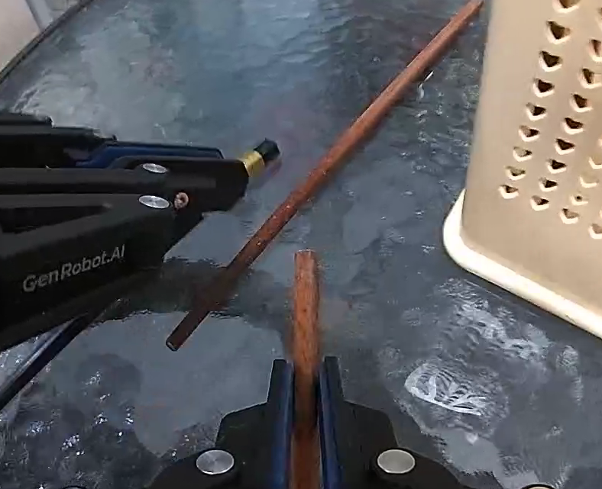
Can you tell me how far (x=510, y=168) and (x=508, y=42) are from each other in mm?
36

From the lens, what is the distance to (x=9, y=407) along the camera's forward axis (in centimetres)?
13.3

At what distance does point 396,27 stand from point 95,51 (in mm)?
180

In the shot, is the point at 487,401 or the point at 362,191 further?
the point at 362,191

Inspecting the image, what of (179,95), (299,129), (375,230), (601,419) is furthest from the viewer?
(179,95)

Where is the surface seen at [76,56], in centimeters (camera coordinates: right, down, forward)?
(-14.1, -11.9, 25.4)

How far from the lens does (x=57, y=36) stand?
276mm

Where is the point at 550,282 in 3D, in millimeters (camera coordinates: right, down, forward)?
(76, 11, 129)

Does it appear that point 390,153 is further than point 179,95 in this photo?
No

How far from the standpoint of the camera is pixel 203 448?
12.3 centimetres

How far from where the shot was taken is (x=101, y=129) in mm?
208

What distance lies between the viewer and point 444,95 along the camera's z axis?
195mm

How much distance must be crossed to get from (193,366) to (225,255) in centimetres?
4.0

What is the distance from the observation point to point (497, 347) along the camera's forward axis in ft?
0.428

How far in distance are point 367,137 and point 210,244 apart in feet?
0.246

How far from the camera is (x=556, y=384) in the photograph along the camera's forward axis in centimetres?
12.1

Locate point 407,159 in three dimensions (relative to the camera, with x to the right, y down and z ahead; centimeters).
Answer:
(4.1, -3.3, 17.5)

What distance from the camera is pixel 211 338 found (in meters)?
0.142

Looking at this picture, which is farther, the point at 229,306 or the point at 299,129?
the point at 299,129

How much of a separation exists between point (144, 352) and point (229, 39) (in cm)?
17.7

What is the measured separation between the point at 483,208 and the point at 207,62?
165mm

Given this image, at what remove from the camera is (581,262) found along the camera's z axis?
11.4 cm

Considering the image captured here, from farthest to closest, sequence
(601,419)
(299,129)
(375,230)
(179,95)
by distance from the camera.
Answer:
1. (179,95)
2. (299,129)
3. (375,230)
4. (601,419)
